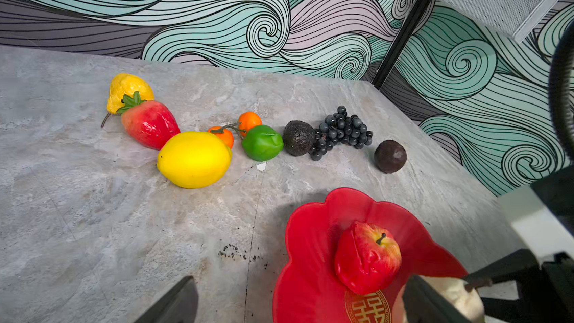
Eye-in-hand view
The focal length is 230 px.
Input: With image x growing to the right, if the target is the dark avocado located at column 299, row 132 and the gripper is at the lemon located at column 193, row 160, is the error (target x minus gripper x) positive or negative?
A: positive
B: negative
Output: A
Input: If a reach ended at the lemon instead of the dark avocado, which way must the arm go to fix it, right or left?
A: left
B: right
Output: B
